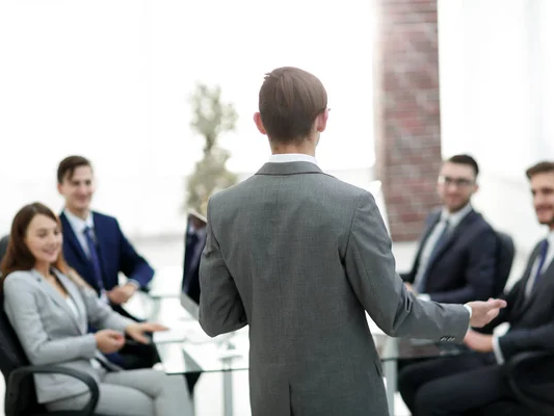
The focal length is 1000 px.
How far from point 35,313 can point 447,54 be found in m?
6.31

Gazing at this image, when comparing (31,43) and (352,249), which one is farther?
(31,43)

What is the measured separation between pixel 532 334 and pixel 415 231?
5214 mm

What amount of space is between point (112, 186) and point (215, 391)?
4.06 meters

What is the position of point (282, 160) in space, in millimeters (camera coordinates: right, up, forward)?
(12, 107, 2260)

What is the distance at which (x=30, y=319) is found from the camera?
3578mm

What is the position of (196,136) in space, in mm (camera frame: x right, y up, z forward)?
(-727, 647, 9086)

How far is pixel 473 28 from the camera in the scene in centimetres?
884

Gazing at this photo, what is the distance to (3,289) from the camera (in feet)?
11.9

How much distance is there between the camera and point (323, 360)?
7.42 feet

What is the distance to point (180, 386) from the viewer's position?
393 cm

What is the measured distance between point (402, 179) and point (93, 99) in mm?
2869

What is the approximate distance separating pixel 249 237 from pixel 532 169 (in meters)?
2.10

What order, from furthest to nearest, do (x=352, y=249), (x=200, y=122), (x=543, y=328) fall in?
(x=200, y=122) → (x=543, y=328) → (x=352, y=249)

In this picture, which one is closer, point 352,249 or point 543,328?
point 352,249

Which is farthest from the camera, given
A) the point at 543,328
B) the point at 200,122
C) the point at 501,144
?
the point at 501,144

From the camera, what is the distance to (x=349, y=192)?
2197 mm

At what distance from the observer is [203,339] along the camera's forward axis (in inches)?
154

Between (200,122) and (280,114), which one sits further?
(200,122)

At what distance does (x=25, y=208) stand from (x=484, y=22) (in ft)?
19.2

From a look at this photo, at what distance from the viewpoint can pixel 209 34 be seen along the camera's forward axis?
8984 millimetres

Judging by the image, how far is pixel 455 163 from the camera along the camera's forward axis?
4.49m

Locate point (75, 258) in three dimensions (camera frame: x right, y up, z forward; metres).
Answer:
(-0.91, -0.23, 4.52)
